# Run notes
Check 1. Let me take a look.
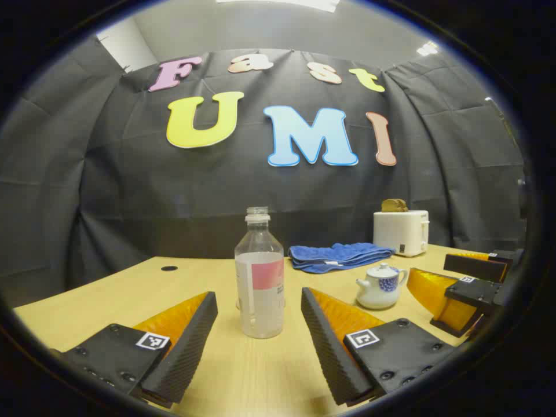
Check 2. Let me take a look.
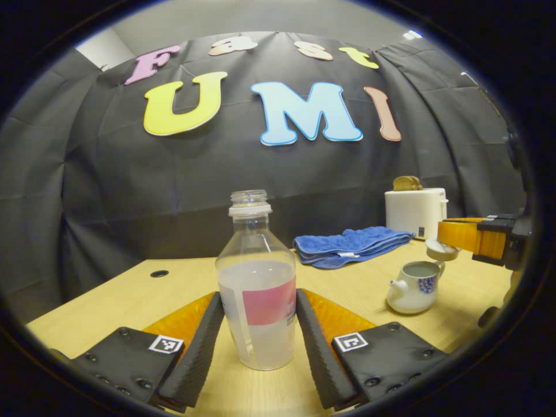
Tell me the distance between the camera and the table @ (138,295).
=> The estimated depth of the table @ (138,295) from the camera is 11.1 in.
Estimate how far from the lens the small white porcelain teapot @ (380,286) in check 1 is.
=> The small white porcelain teapot @ (380,286) in check 1 sits 10.0 in from the camera.
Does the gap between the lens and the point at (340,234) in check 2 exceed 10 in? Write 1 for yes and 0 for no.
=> 1
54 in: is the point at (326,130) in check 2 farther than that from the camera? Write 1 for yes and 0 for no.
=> 0
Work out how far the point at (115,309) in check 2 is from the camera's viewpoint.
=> The image puts the point at (115,309) in check 2 at a depth of 8.0 in.
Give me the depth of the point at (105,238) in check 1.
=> The camera sees the point at (105,238) in check 1 at a depth of 21.6 in.
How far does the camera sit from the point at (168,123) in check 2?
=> The point at (168,123) in check 2 lies at roughly 19.7 in from the camera.
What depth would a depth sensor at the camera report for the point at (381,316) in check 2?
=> The image puts the point at (381,316) in check 2 at a depth of 7.4 in.
